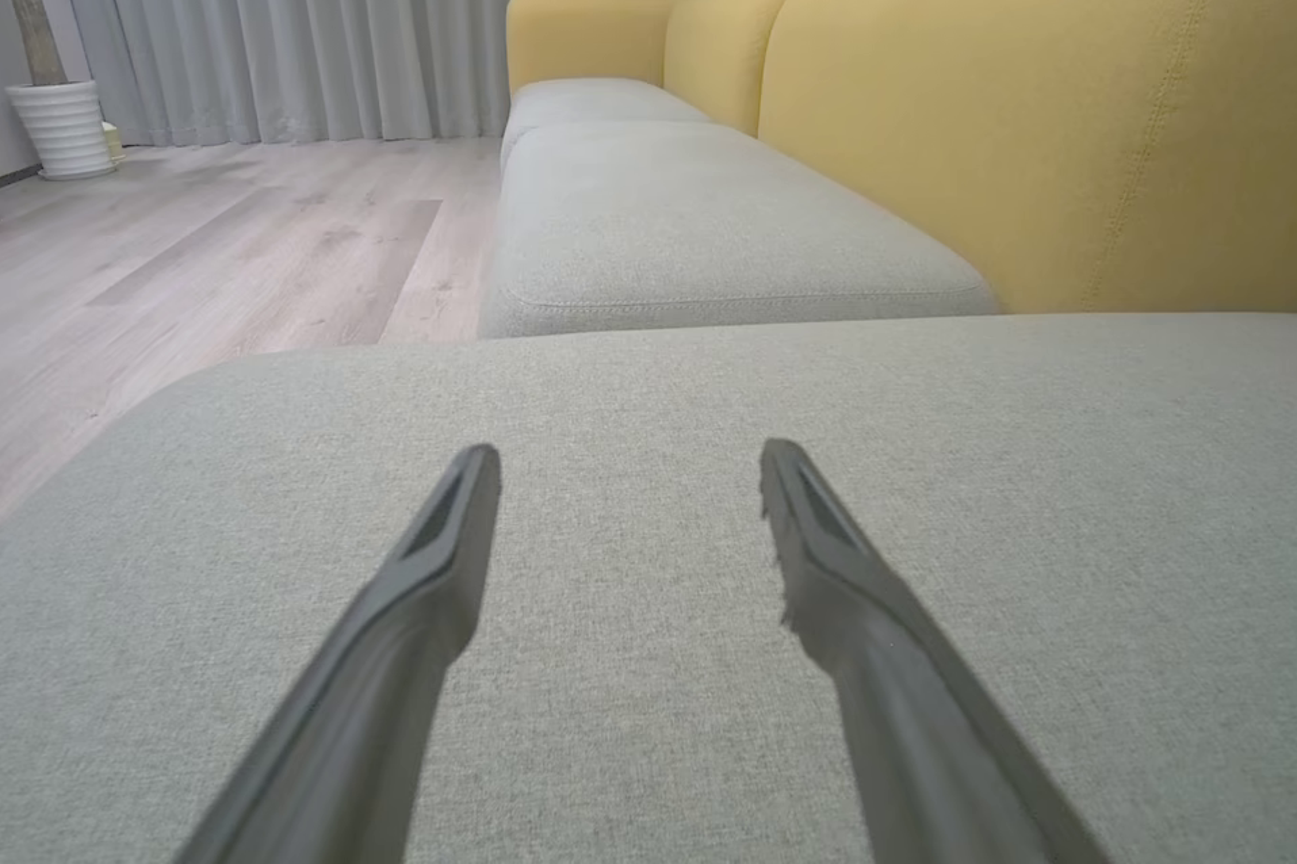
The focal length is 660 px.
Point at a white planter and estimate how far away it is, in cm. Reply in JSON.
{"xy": [57, 107], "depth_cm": 259.7}
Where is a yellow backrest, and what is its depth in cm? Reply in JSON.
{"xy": [1109, 100], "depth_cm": 61.5}
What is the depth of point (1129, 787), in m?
0.201
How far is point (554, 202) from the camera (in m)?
0.882
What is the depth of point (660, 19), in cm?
259.2
